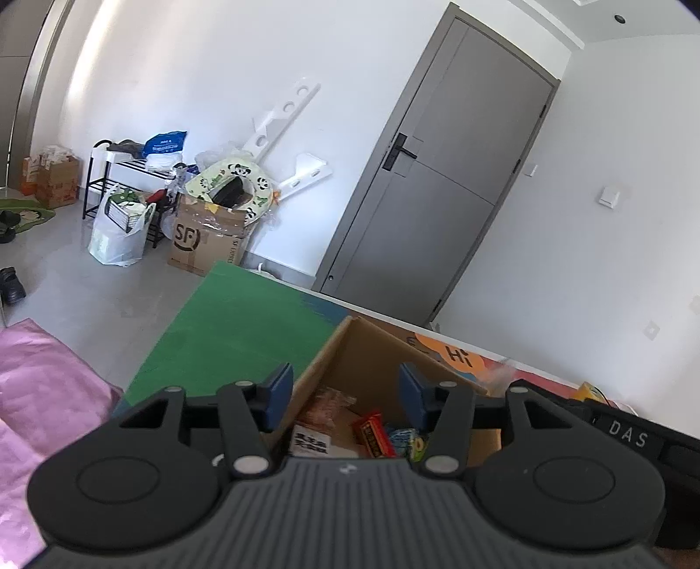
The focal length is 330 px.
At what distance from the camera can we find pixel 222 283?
425mm

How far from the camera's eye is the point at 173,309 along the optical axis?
1.368 m

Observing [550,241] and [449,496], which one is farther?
[550,241]

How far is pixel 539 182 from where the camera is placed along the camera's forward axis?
1529 mm

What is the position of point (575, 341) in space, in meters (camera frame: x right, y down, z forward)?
(0.893, 0.191, 1.039)

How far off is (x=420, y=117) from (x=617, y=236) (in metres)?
1.200

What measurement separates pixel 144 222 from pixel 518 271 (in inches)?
75.20

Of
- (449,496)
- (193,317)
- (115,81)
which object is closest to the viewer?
(449,496)

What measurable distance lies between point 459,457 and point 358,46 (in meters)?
1.910

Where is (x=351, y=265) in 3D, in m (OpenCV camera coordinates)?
(0.023, -0.164, 2.008)

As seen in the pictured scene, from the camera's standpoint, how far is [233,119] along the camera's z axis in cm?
154.6

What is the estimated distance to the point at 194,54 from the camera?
4.361 ft

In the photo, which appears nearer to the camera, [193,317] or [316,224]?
[193,317]

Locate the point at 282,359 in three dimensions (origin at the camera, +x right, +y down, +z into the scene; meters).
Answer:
(-0.072, 0.074, 0.352)

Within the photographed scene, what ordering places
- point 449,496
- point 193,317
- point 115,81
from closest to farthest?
point 449,496
point 193,317
point 115,81

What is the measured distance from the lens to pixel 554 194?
138.6cm

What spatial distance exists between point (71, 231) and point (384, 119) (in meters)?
1.949

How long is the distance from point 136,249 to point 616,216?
2.239 m

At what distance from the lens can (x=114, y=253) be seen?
52.72 inches

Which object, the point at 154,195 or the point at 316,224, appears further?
the point at 316,224

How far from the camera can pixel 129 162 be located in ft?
4.830

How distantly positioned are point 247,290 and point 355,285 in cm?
164.7

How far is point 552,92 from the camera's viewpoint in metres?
1.495
